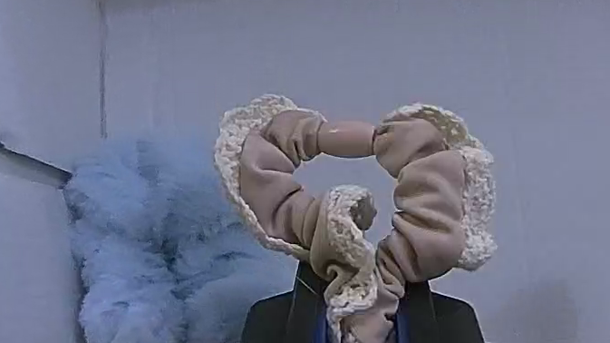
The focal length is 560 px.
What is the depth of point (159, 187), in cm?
15.1
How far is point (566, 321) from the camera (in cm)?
18.1
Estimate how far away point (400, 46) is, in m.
0.20
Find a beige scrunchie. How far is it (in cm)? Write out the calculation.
Location: (438, 165)
Edges: (307, 260), (491, 158)
Apparent span = sqrt((491 - 307)**2 + (260 - 158)**2) = 210 px
Physical span ~ 4.1 cm
Depth = focal length * physical span / apparent span = 560 * 4.1 / 210 = 10.9 cm
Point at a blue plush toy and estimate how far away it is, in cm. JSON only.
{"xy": [171, 271], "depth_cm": 14.6}
